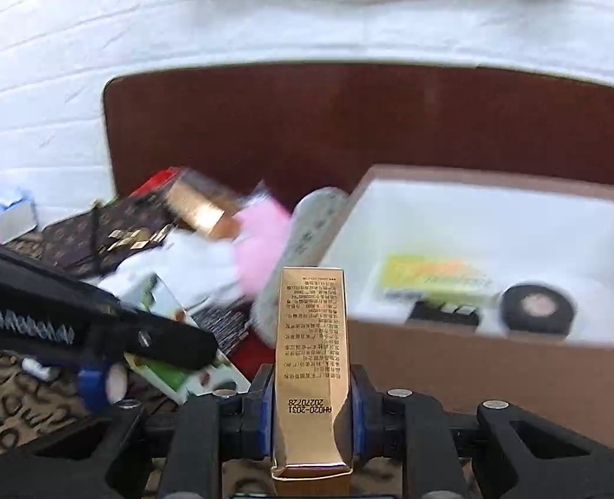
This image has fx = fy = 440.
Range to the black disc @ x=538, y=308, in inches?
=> Close to 15.2 in.
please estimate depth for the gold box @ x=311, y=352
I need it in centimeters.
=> Looks like 12.6 cm.
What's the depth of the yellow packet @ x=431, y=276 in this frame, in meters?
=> 0.451 m.
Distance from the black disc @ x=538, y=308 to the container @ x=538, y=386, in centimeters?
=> Best guess: 18.7 cm.
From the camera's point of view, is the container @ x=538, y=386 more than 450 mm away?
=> Nope
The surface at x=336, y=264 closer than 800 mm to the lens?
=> Yep
